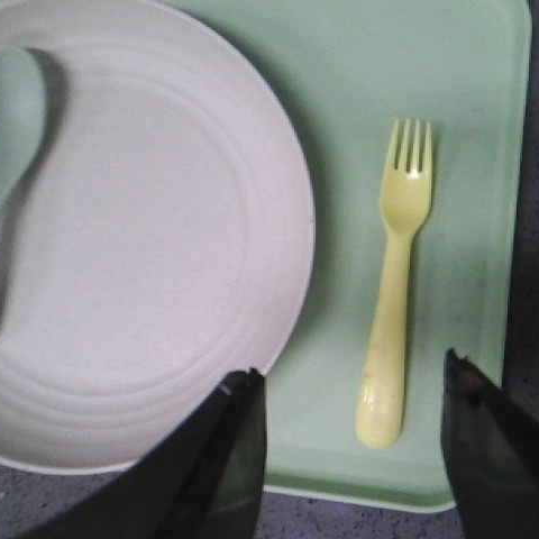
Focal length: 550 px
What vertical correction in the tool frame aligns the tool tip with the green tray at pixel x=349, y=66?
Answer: up 0.062 m
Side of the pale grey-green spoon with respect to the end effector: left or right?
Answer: left
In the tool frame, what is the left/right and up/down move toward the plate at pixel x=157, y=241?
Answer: left 0.096 m / down 0.020 m
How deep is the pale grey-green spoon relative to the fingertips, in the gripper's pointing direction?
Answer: 0.184 m
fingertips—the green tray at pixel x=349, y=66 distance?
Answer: 0.209 m
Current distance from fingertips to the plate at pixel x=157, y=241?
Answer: 0.192 m
